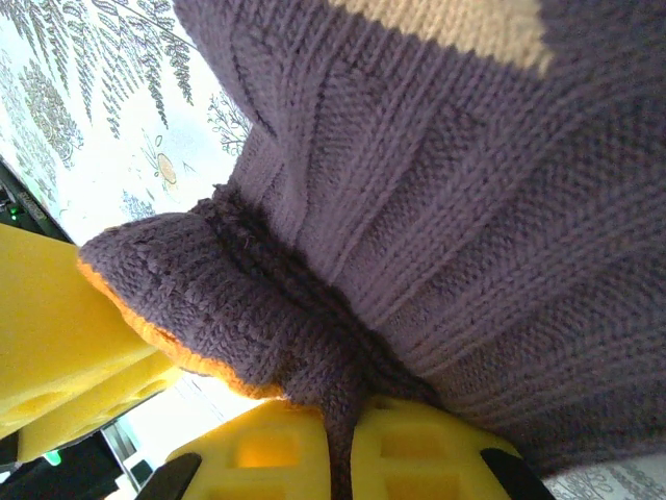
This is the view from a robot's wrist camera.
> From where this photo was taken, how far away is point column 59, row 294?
About 7.6 cm.
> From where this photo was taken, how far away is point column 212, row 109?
About 10.1 cm.
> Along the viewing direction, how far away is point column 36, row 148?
About 24.9 cm.
